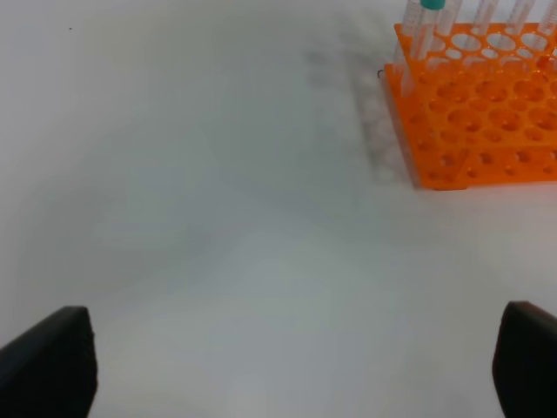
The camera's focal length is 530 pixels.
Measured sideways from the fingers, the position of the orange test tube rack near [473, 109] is 7.0 in right.
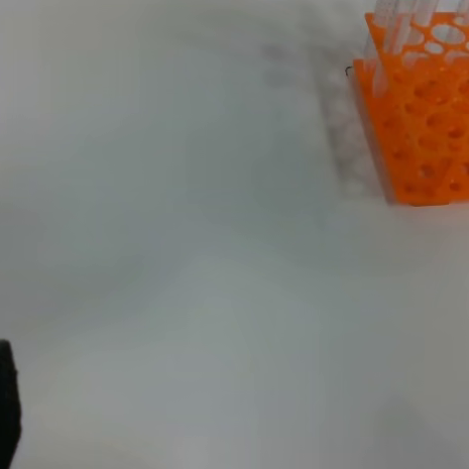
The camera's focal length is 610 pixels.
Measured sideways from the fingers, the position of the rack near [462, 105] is 7.2 in right.
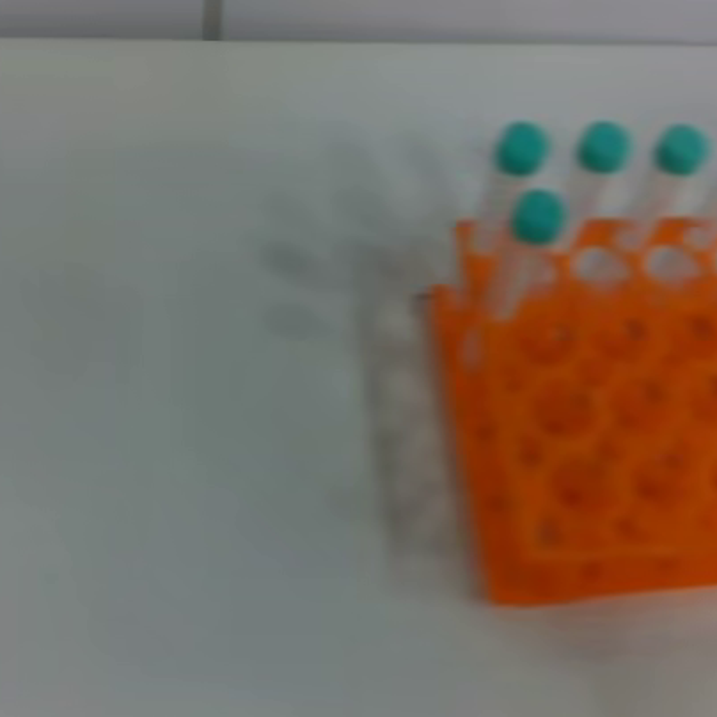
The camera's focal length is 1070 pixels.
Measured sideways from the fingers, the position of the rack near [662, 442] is 5.3 in right.
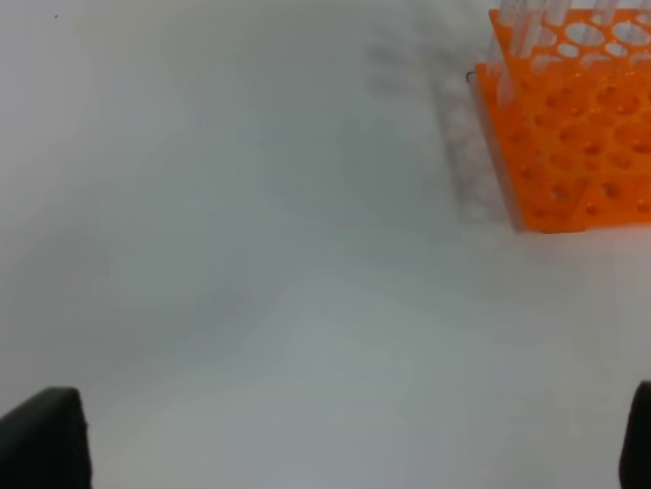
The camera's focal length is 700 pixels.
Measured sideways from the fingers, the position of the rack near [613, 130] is 7.4 in right.
